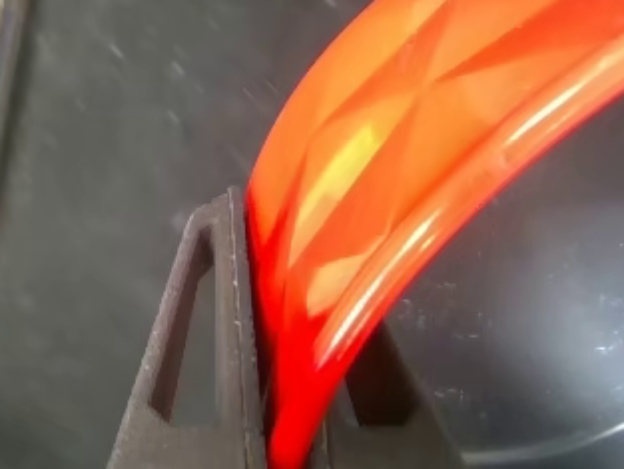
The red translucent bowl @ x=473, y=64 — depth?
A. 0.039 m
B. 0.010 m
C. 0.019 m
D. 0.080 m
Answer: D
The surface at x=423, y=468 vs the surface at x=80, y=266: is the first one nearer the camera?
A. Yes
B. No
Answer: A
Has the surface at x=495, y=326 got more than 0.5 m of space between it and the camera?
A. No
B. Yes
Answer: A
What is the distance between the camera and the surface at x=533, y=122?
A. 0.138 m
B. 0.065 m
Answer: B
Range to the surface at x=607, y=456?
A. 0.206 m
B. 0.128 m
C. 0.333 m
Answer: A
